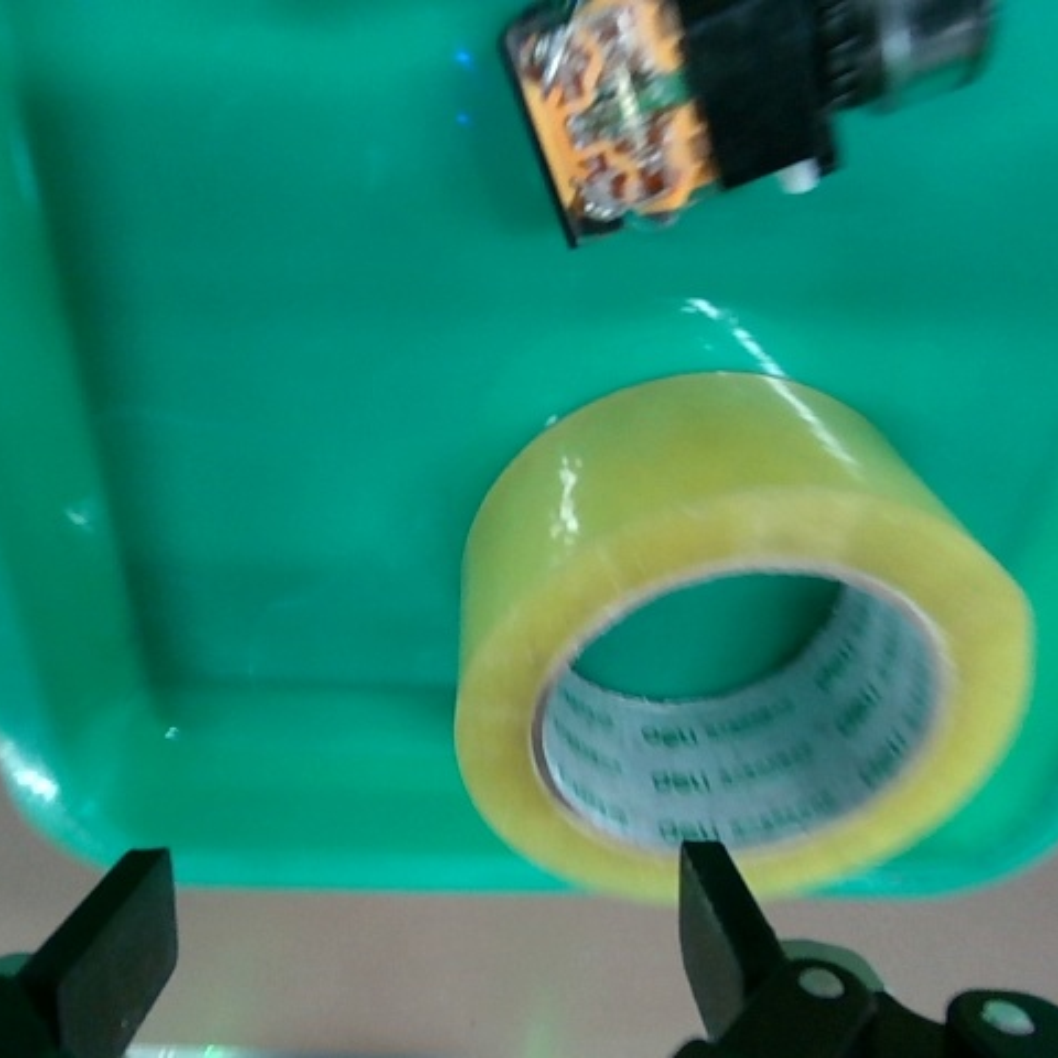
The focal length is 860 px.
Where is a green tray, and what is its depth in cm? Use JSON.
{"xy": [210, 296], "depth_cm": 16.3}
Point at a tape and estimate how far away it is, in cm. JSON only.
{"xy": [691, 479], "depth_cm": 14.9}
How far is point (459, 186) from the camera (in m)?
0.152
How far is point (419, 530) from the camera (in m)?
0.194
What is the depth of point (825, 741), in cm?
20.0
